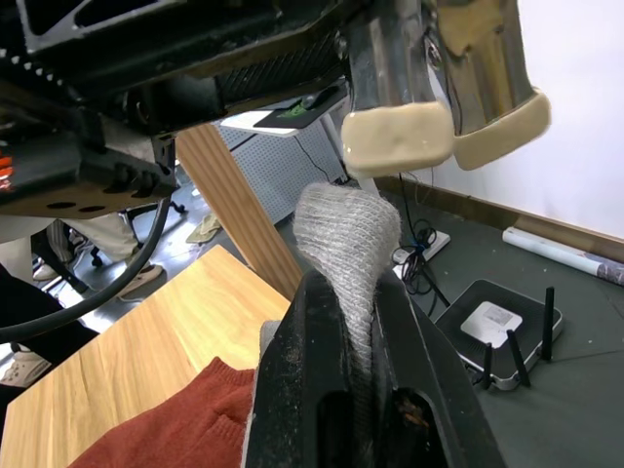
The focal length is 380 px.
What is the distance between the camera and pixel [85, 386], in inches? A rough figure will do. 15 inches
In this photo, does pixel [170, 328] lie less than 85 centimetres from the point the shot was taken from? yes
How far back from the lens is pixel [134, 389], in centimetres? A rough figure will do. 36 centimetres
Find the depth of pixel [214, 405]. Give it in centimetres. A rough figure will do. 28 centimetres
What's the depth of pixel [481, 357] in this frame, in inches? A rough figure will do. 33 inches
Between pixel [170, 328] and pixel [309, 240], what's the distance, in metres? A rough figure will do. 0.37 metres
